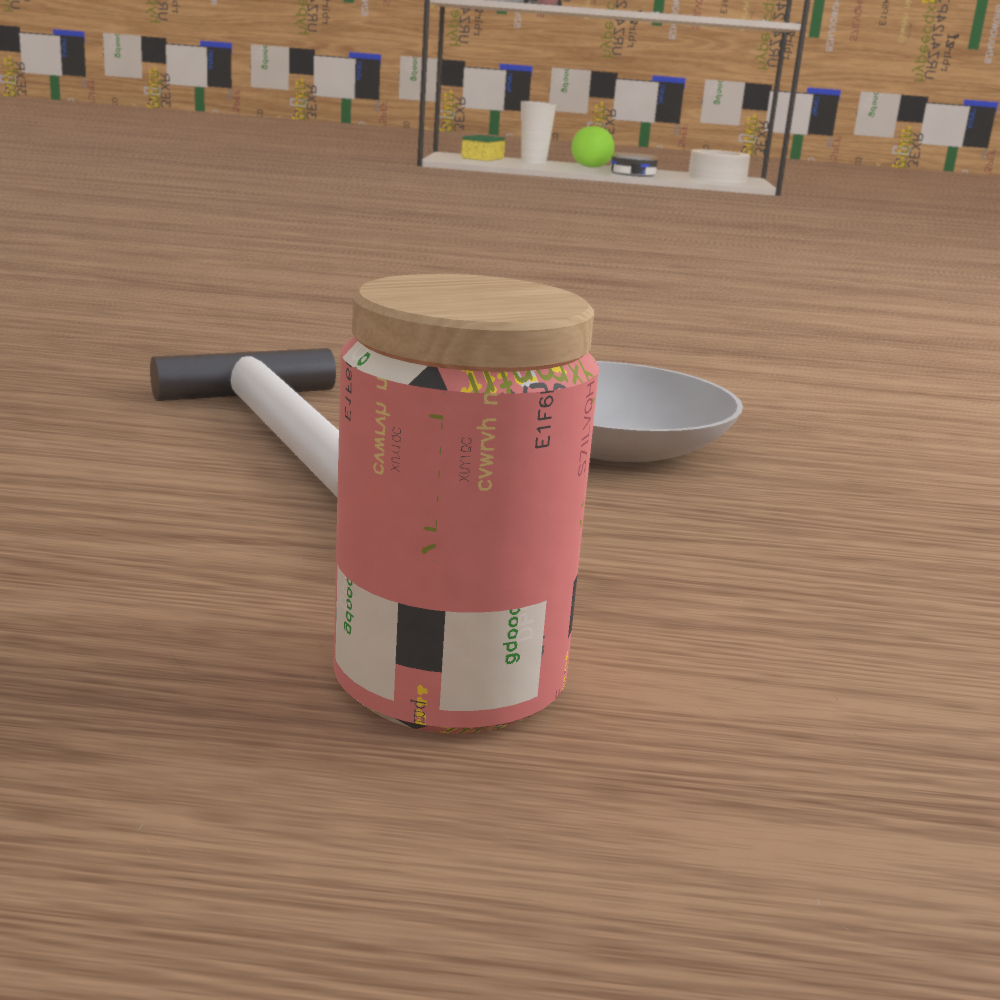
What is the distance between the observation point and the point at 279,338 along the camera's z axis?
2.874 ft

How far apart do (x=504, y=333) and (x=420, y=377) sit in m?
0.028

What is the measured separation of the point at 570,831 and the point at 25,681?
0.195 metres

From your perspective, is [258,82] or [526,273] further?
[258,82]

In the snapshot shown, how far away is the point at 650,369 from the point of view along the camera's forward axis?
744 mm

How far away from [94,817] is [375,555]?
4.40 inches

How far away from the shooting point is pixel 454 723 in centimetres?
38.4

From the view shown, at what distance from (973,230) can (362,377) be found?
1705 millimetres

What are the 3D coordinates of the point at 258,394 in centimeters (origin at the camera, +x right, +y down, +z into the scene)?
(-13.8, -6.0, 67.1)

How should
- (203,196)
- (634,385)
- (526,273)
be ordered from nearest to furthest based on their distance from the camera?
(634,385)
(526,273)
(203,196)

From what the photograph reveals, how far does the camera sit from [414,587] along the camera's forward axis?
368mm

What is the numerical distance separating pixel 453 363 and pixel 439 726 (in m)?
0.121

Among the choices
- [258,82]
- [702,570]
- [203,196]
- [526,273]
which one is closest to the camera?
[702,570]

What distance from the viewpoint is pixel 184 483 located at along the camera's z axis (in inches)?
23.12

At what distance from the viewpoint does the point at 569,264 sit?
1271 mm

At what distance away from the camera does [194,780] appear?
358mm

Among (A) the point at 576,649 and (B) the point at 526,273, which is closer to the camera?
(A) the point at 576,649

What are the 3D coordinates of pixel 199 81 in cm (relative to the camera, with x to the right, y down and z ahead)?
(-77.5, -107.9, 303.4)

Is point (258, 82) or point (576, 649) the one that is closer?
point (576, 649)

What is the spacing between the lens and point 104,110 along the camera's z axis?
2.856 metres

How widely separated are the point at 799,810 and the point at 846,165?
9.227 feet

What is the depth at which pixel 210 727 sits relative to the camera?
0.385 meters

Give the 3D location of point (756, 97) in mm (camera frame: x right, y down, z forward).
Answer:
(641, -1006, 2940)
